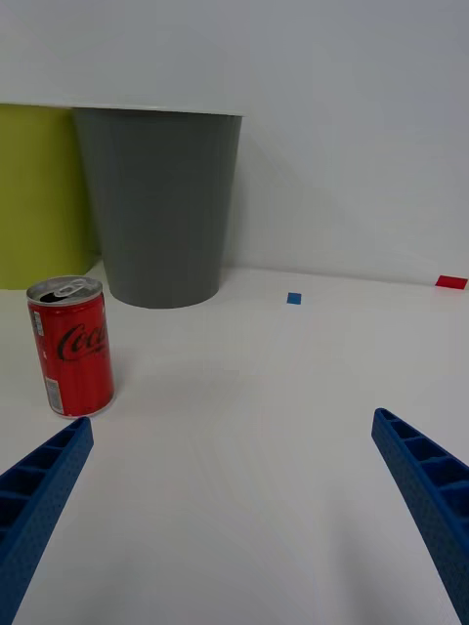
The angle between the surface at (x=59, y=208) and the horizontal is 82 degrees.
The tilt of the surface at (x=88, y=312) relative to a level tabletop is 87 degrees.
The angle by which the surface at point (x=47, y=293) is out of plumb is 87 degrees.
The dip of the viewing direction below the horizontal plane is 26 degrees.
